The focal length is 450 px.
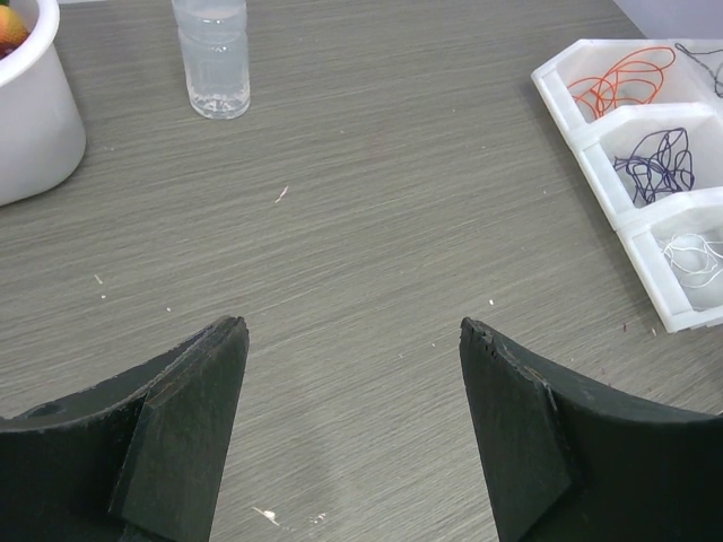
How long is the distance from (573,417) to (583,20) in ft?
2.70

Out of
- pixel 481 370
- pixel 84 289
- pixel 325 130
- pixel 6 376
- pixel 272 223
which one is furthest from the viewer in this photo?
pixel 325 130

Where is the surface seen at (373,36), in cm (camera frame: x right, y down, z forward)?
(1.4, -31.6, 58.9)

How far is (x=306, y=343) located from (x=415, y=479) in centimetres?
14.4

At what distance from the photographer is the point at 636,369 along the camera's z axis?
1.458ft

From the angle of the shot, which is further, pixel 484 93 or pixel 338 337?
pixel 484 93

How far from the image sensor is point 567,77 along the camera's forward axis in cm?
58.0

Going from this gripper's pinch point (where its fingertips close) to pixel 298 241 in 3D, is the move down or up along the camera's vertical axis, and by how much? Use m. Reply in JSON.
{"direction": "up", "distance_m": 0.050}

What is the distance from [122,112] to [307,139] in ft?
0.64

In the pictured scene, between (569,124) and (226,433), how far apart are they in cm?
54.7

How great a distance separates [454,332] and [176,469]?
1.169ft

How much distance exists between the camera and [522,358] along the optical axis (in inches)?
4.07

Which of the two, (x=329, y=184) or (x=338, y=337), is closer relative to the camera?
(x=338, y=337)

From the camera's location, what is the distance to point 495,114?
567 mm

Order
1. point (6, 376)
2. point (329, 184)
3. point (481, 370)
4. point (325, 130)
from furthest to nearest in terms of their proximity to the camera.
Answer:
point (325, 130), point (329, 184), point (6, 376), point (481, 370)

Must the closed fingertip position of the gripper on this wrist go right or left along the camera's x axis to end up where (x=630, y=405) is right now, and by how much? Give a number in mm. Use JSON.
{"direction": "right", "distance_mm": 49}

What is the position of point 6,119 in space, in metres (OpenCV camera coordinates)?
(-0.254, -0.110, 0.313)

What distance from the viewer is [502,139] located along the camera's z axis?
0.55 metres

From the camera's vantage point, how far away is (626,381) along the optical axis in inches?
17.18

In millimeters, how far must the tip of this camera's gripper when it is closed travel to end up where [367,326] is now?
262

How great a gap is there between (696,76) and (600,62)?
0.12 metres

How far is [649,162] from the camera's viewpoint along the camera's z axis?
21.67 inches

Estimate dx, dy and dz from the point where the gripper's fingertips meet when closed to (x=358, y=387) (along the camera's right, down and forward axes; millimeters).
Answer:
(0, 81, 235)

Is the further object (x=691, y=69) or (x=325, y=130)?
(x=691, y=69)

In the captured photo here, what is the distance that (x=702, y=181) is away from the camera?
547 millimetres

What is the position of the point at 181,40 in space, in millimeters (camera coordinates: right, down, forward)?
(-170, -219, 411)

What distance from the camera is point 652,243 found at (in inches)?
18.09
